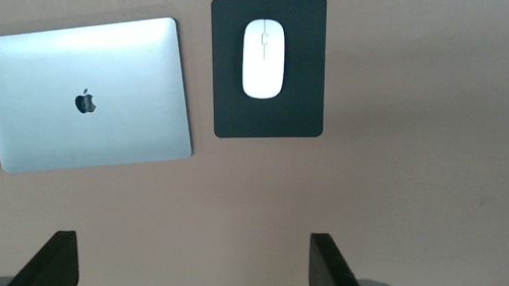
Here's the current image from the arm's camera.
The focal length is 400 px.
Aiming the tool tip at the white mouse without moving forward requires 7.3cm to the right and 9.7cm up.
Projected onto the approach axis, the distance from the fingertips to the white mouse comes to 39.8cm.
